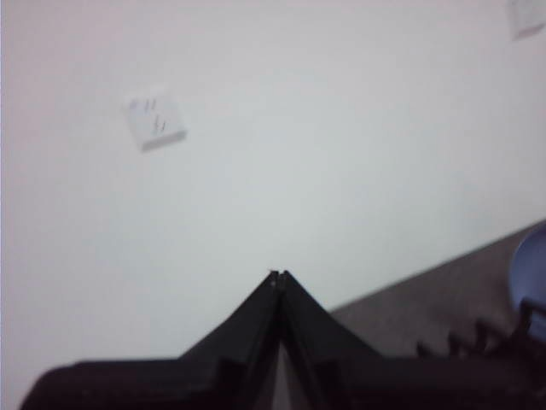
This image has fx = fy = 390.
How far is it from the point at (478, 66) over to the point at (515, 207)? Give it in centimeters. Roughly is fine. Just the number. 36
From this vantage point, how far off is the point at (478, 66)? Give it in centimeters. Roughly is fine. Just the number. 85
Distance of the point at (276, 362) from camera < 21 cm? Yes
